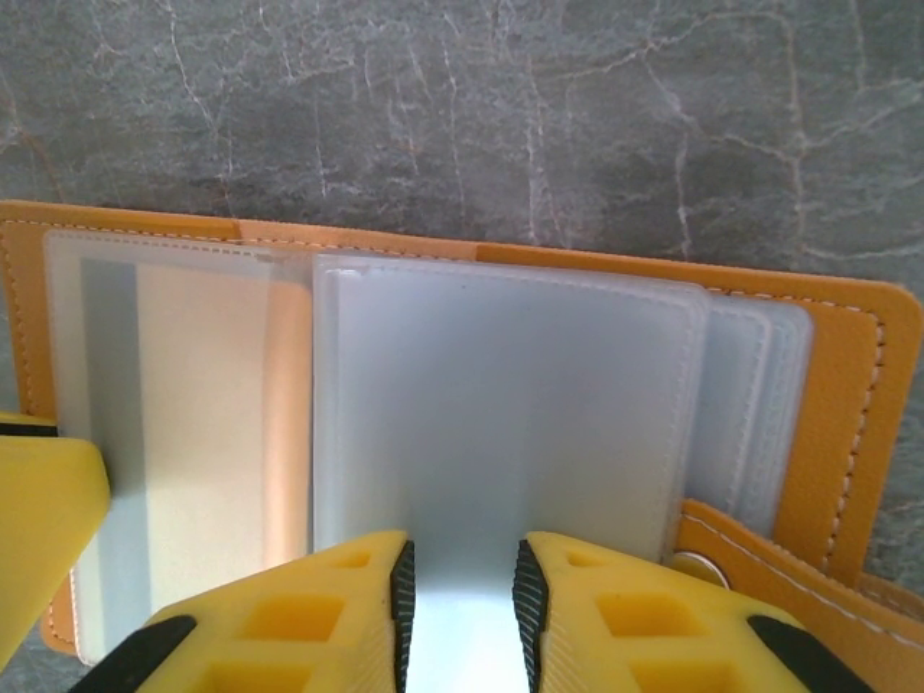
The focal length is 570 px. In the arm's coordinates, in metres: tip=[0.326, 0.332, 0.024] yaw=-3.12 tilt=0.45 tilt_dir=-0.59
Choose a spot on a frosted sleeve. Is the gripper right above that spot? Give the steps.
Frosted sleeve: at (506, 404)
Going straight down, the gripper lands at: (470, 554)
Error right in the picture: about 0.008 m
Error up in the picture: about 0.027 m
Picture right, in the arm's axes = (cos(yaw), sin(yaw)) = (cos(-3.12), sin(-3.12)) = (-1.000, -0.022)
Picture up, in the arm's axes = (-sin(yaw), cos(yaw)) = (0.022, -1.000)
Move = error right * picture right + error up * picture up = 0.008 * (-1.000, -0.022) + 0.027 * (0.022, -1.000) = (-0.007, -0.027) m
New position = tip + move = (0.326, 0.332) + (-0.007, -0.027) = (0.319, 0.305) m
Distance to move = sqrt((-0.007)^2 + (-0.027)^2) = 0.028 m
Lined up (within 0.02 m)? 0.028 >= 0.02, so no
